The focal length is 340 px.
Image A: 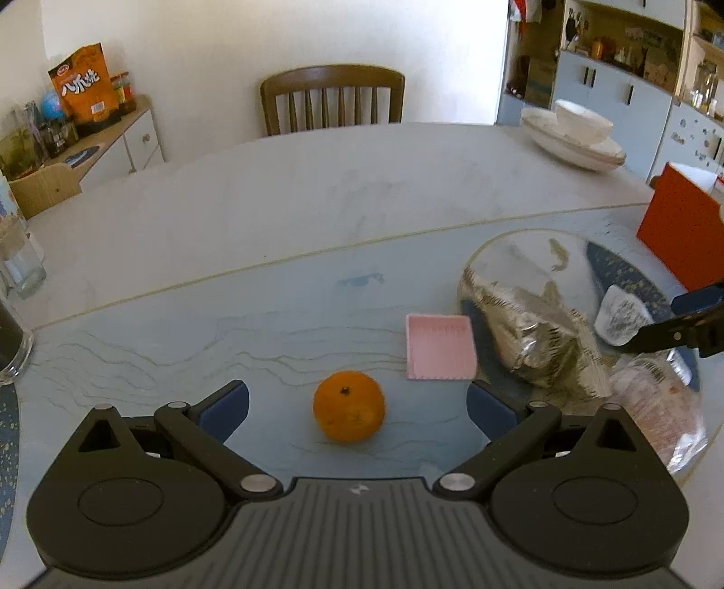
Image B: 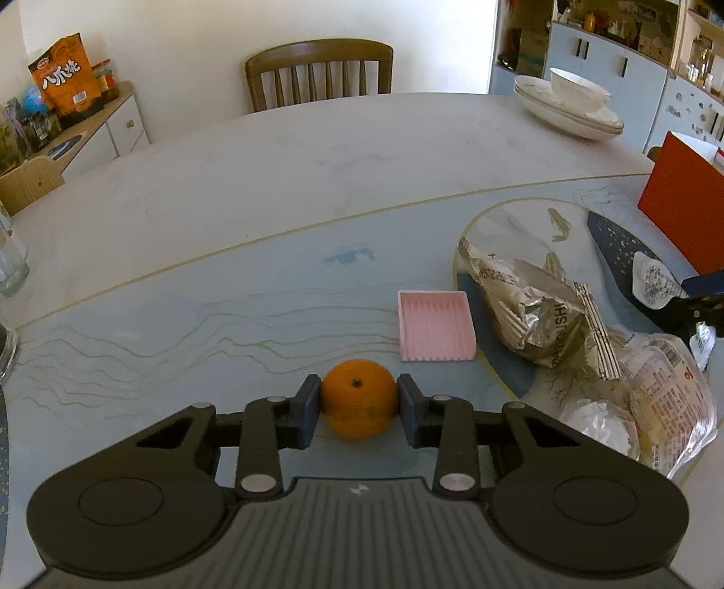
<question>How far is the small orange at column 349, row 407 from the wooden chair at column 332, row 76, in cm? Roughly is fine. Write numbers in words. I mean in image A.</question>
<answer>one hundred three centimetres</answer>
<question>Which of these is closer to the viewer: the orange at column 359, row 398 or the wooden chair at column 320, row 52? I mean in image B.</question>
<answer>the orange</answer>
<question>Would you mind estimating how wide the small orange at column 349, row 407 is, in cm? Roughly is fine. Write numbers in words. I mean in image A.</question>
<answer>four centimetres</answer>
